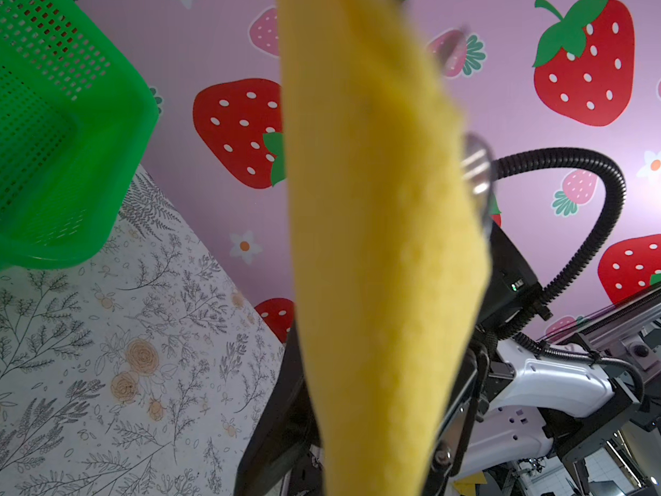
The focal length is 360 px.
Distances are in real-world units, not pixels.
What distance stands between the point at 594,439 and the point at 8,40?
31.68 inches

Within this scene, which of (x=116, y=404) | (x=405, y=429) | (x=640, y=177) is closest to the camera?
(x=405, y=429)

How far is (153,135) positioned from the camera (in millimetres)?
658

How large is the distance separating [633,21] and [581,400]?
1.808 ft

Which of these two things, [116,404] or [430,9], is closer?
[116,404]

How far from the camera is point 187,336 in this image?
49.7 centimetres

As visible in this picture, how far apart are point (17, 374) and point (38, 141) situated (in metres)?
0.26

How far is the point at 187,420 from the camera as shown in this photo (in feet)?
1.39

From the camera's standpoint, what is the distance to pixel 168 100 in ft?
2.09

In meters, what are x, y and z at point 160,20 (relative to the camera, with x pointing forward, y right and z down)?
(0.600, -0.263, -0.335)

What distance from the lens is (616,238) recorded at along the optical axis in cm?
63.6

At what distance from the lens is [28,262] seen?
26.1 centimetres

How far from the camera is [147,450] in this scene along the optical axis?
0.37m

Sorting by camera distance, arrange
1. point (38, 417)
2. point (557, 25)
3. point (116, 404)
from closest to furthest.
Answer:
point (38, 417), point (116, 404), point (557, 25)

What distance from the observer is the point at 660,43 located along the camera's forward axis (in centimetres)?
51.7

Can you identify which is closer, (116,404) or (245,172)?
(116,404)

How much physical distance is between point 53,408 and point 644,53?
865mm

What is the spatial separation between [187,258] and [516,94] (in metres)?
0.59

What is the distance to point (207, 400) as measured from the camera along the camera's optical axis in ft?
1.53

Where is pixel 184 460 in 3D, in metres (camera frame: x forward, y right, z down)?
(0.398, -0.149, 0.207)

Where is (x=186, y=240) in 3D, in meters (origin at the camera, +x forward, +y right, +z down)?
(0.607, -0.226, -0.011)

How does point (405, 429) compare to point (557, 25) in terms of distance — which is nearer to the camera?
point (405, 429)

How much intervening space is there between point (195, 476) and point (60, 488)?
131 mm
